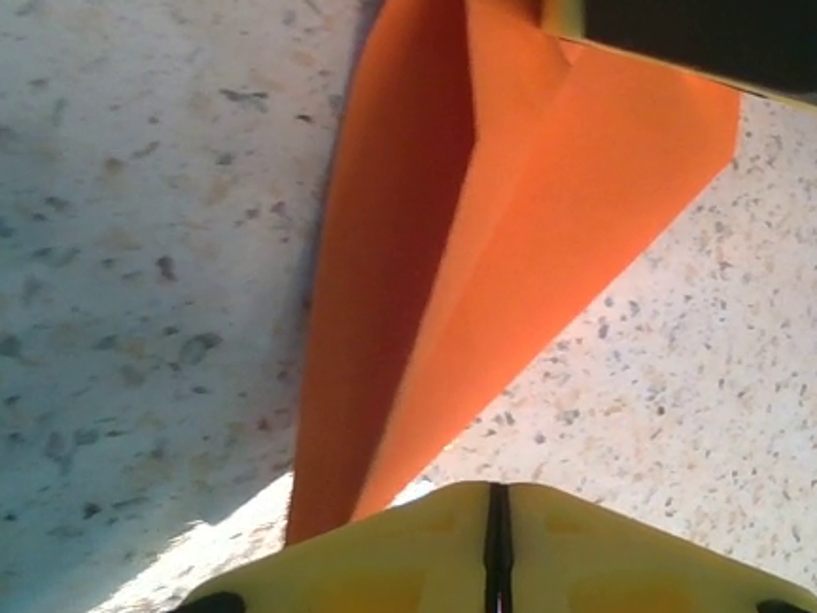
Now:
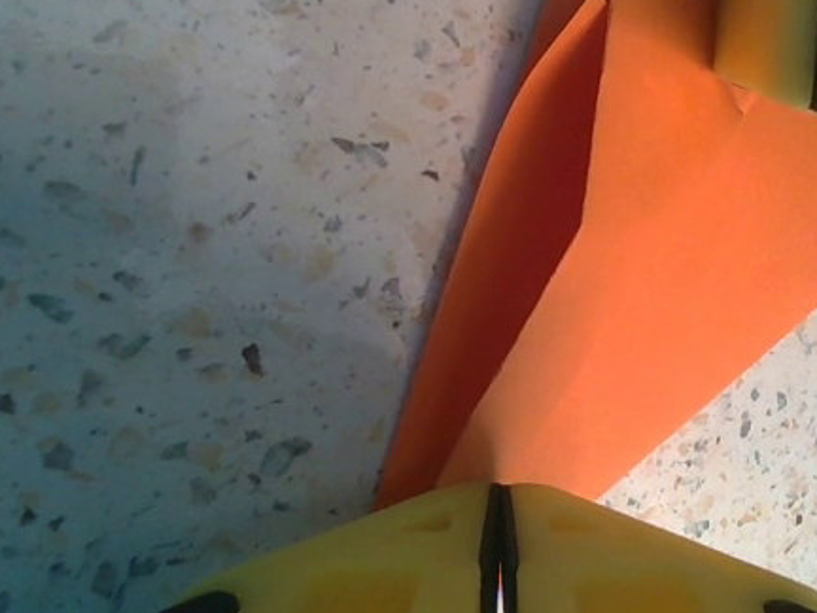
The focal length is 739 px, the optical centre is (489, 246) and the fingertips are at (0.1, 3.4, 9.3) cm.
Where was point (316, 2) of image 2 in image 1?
out of view
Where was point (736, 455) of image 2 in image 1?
[597, 353]
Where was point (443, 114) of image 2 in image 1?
[311, 69]
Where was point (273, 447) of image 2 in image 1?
[189, 340]
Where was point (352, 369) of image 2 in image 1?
[250, 276]
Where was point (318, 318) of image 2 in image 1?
[219, 235]
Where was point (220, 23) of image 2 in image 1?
out of view
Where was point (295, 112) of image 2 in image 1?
[187, 69]
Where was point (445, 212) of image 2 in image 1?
[318, 148]
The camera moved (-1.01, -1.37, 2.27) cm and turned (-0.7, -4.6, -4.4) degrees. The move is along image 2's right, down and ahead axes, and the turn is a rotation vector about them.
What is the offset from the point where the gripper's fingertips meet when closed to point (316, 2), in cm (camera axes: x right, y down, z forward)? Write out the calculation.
Match in image 1: out of view, so can't triangulate
Estimated depth ≈ 7.9 cm
Right of the camera = (x - centre x) * depth / focal length = (316 - 489) * 7.9 / 739 = -1.8 cm
Down from the camera = (y - centre y) * depth / focal length = (2 - 246) * 7.9 / 739 = -2.6 cm
Offset = (right, down, depth) - fingertips = (-1.8, -2.6, 7.9) - (0.1, 3.4, 9.3) = (-1.9, -6.0, -1.4) cm
Between the fingers? no
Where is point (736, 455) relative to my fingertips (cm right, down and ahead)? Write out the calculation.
Match in image 1: (597, 353)
Lens distortion: small
Corrected for the turn = (597, 353) rotated by (0.7, 4.6, 4.4) degrees = (650, 356)
Parallax in y = 356 - 455 = -99 px
Pixels from centre = 356 - 246 = 110 px
Depth = (focal length * move down - pixels from centre * move ahead) / parallax = (739 * (-1.37) - 110 * 2.27) / (-99) = (-1012.43 - 249.7) / (-99) = -1262.13 / (-99) = 12.7 cm
Right of the camera = (x - centre x) * depth / focal length = (736 - 489) * 12.7 / 739 = 4.2 cm
Down from the camera = (y - centre y) * depth / focal length = (455 - 246) * 12.7 / 739 = 3.6 cm
Offset = (right, down, depth) - fingertips = (4.2, 3.6, 12.7) - (0.1, 3.4, 9.3) = (4.1, 0.2, 3.4) cm
Between the fingers? no
